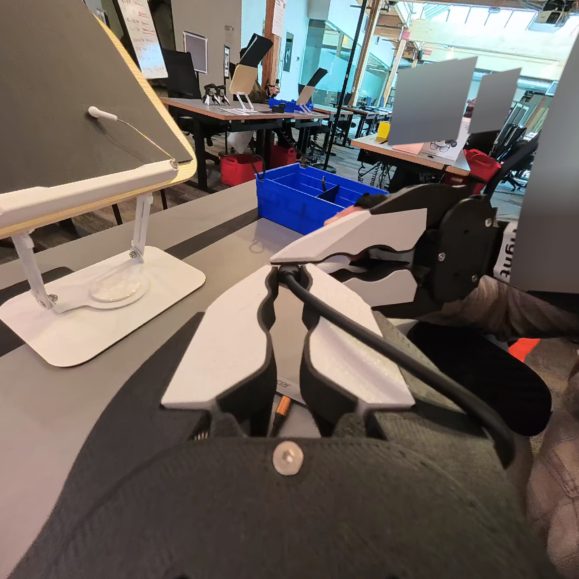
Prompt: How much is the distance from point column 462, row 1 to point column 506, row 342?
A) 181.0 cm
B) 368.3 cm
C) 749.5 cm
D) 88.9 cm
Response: C

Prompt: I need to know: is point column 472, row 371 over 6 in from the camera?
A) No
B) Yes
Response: B

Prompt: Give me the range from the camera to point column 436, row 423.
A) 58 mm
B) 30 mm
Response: A

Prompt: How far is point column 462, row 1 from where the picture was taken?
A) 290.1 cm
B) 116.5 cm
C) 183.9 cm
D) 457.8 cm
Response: D

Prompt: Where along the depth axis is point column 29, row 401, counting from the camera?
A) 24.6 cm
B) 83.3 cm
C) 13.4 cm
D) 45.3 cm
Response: A

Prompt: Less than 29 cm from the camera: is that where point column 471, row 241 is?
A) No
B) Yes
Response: B

